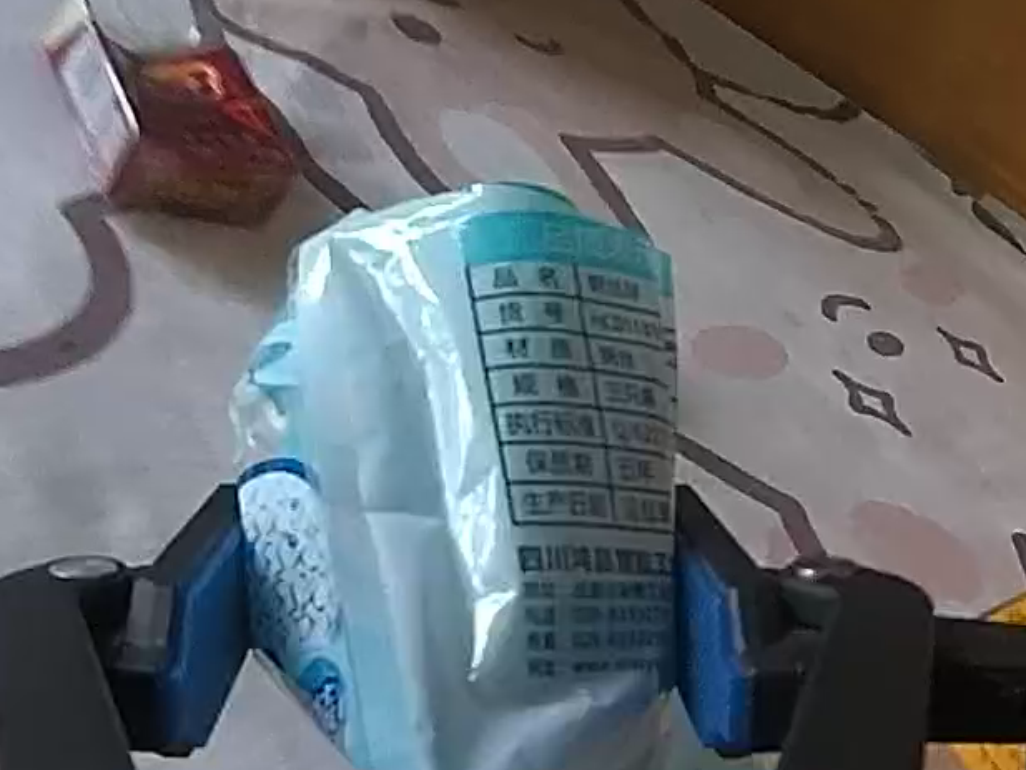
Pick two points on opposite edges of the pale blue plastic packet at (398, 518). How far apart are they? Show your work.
Physical size ~ 4.5 cm
Edge pixels: (243, 518), (674, 518)
Size in pixels = 674 - 243 = 431 px
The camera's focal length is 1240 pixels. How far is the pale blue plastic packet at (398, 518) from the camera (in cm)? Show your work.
Depth = focal length * physical size / size in pixels = 1240 * 4.5 / 431 = 12.9 cm
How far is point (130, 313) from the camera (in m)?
0.30
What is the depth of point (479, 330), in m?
0.13
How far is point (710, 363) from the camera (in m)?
0.41
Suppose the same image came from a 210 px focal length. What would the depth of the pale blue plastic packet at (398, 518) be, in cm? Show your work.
Depth = focal length * physical size / size in pixels = 210 * 4.5 / 431 = 2.2 cm
